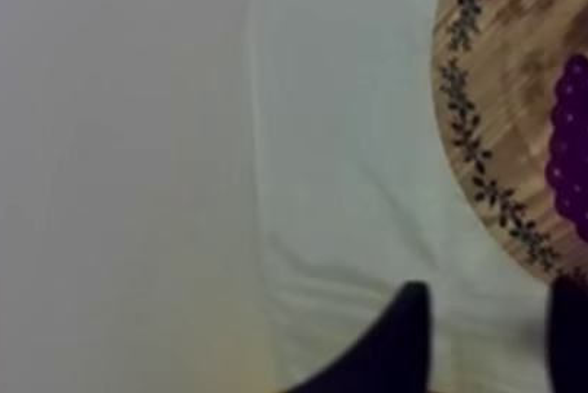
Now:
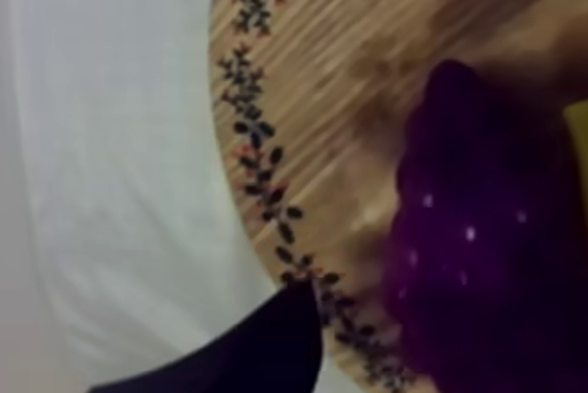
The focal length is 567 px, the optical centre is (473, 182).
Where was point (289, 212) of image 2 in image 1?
[483, 154]
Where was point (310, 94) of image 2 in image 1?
[496, 83]
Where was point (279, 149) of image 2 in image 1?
[477, 117]
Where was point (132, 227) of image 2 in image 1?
[356, 189]
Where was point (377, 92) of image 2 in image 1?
[536, 81]
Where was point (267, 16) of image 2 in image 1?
[469, 41]
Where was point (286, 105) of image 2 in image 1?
[482, 91]
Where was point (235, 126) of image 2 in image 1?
[449, 105]
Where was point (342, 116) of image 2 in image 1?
[515, 95]
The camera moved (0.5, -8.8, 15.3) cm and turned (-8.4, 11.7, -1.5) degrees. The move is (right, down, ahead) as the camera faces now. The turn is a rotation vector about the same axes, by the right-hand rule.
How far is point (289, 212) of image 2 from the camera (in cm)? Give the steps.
Match in image 1: (483, 154)
Lens distortion: too large to triangulate
Depth: about 22.1 cm
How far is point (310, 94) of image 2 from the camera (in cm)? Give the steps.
Match in image 1: (496, 83)
Lens distortion: too large to triangulate
Depth: about 20.8 cm
